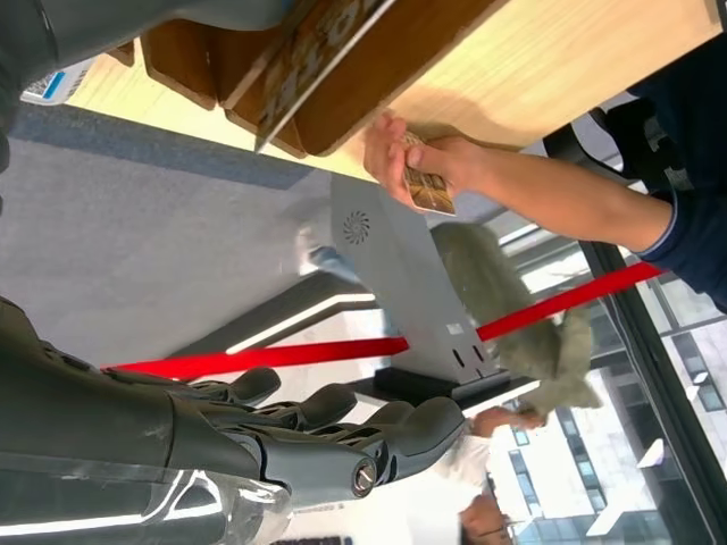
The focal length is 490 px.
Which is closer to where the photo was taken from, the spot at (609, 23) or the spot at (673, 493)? The spot at (609, 23) is the nearer one.
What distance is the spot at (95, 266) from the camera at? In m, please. Roughly 2.34 m.
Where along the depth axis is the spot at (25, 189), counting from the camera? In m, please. Estimated at 1.59 m.
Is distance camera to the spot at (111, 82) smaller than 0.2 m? No.
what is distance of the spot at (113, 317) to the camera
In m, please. Roughly 3.17 m.
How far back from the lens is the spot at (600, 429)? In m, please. It's about 3.58 m away.
